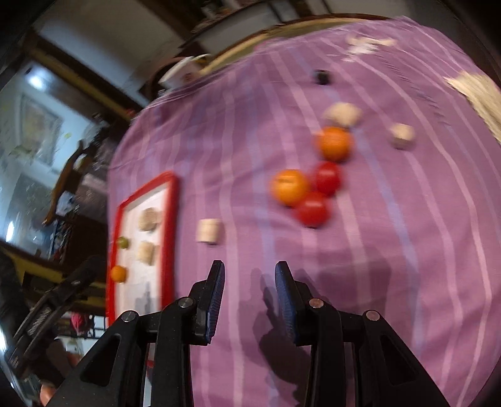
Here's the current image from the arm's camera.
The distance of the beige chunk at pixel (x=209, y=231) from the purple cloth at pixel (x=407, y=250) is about 19.7 cm.
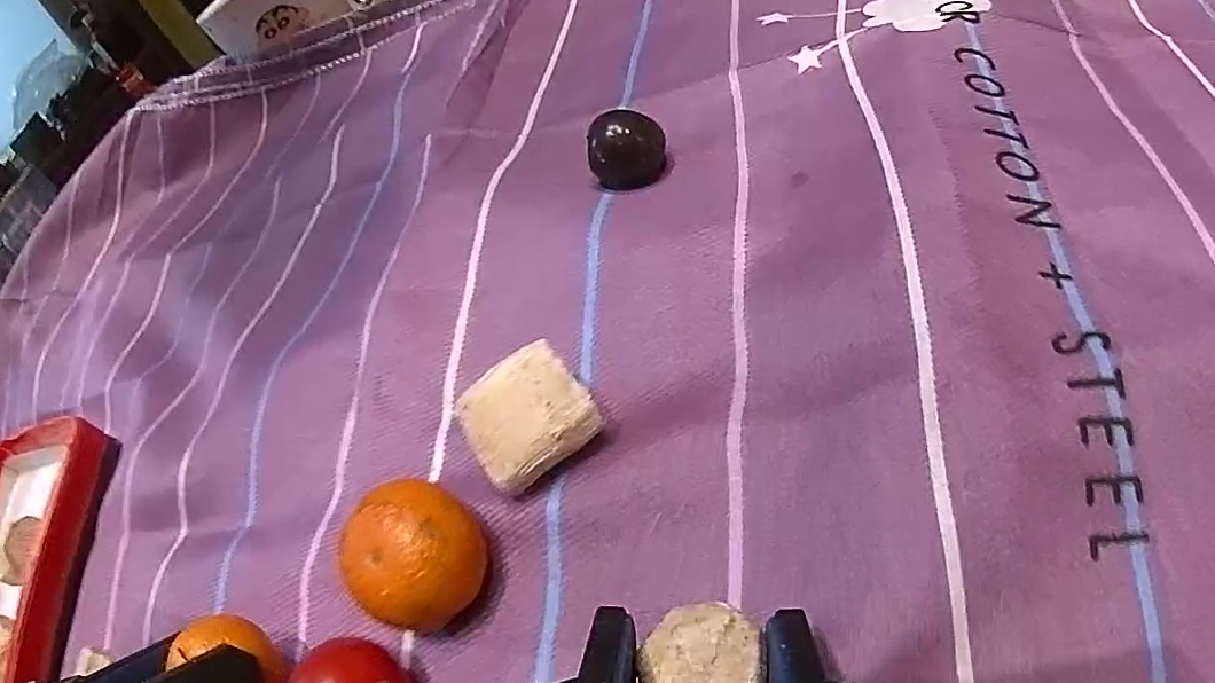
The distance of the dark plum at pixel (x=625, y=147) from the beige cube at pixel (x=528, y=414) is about 10.2 cm.
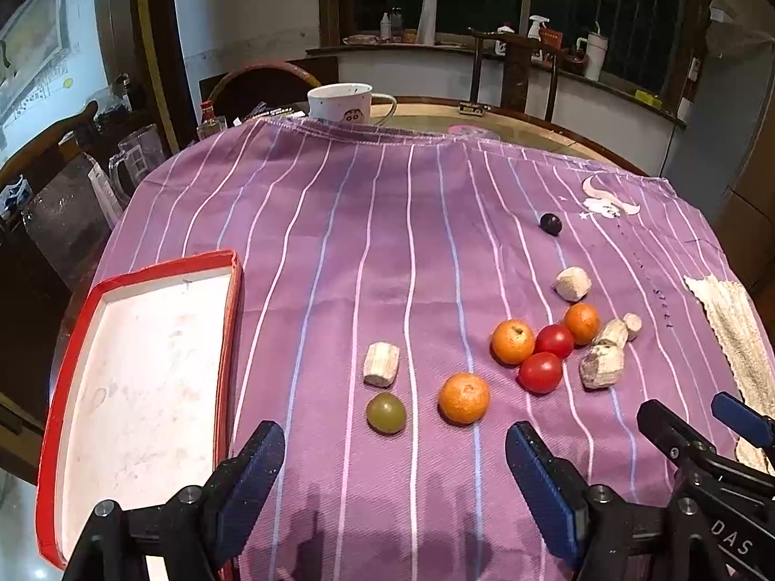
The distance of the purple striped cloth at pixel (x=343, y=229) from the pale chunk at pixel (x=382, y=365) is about 17.9 cm.
